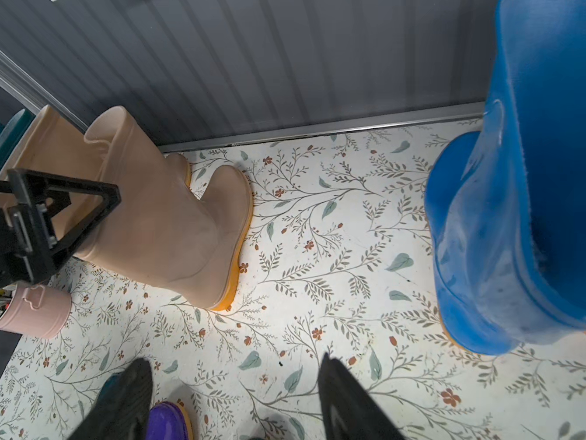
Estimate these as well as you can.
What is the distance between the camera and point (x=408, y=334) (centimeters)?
36.4cm, roughly.

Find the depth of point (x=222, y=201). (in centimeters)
Its depth is about 49.3cm.

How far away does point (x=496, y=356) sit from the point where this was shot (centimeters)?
Around 33.7cm.

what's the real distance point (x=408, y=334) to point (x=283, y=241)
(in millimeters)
I get 193mm.

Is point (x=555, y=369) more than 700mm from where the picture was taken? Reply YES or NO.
NO

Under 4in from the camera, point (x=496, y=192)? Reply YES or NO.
NO

